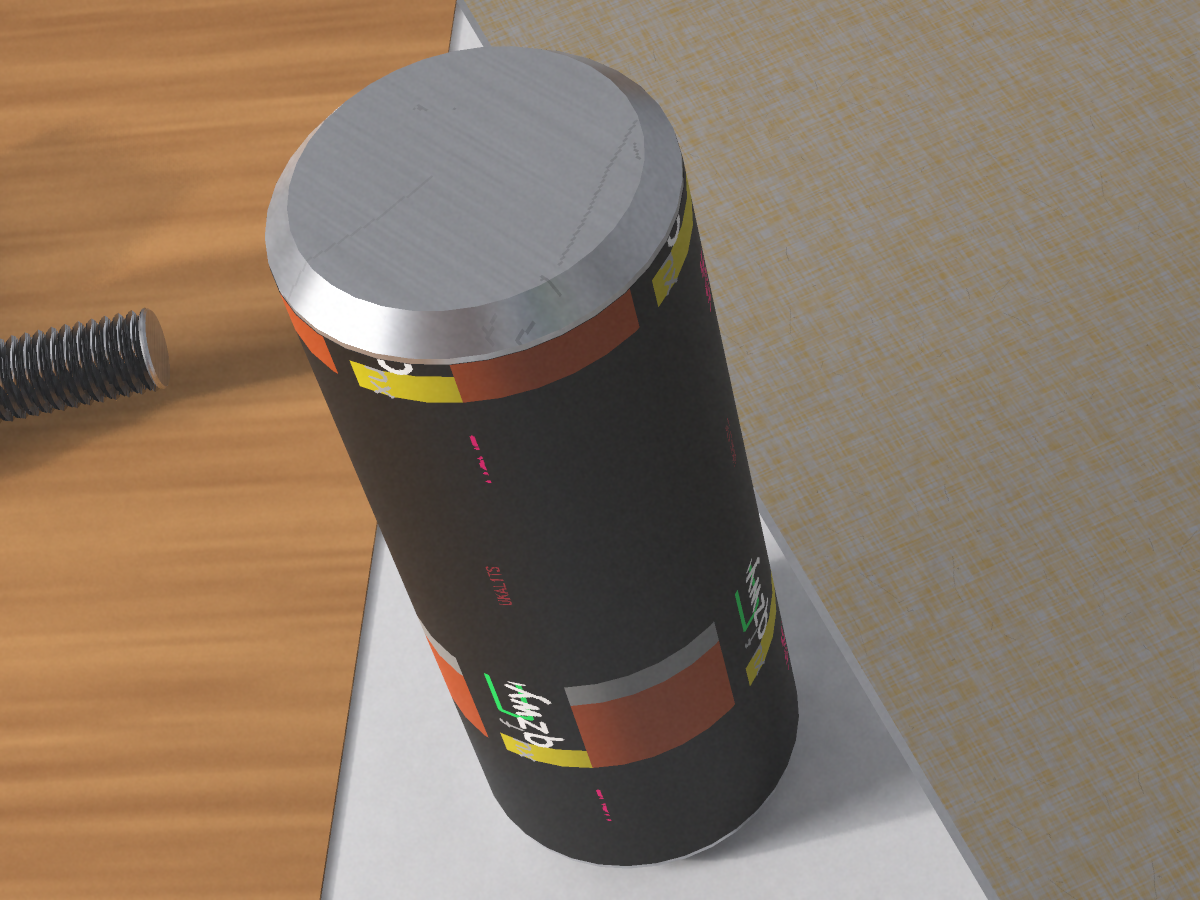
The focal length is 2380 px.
- Determine the distance from pixel column 427, row 202 to pixel column 603, row 212. [millimetres] Digits only.
= 22
- Is the can at column 548, row 439 or is pixel column 732, row 346 the farther one from the camera?
= pixel column 732, row 346
- Okay, pixel column 353, row 456 versus pixel column 1008, row 405: which one's closer to the camera?
= pixel column 353, row 456
- which one closer to camera, pixel column 940, row 733 or pixel column 291, row 194?
= pixel column 291, row 194
- How far apart are the can at column 548, row 439 and pixel column 940, row 733 in real space, point to point (millimetres)? Digits only.
= 1216
- I want to know how far pixel column 1008, row 405 is from pixel column 291, row 194. [millimetres] Digits only.
= 1365
- In three-dimensional space, how far apart are pixel column 353, row 456 and pixel column 732, row 346 (millimetres)? Digits only.
= 1394
- What distance is pixel column 603, row 212 from the camera at (millimetres)? Digits only.
= 284
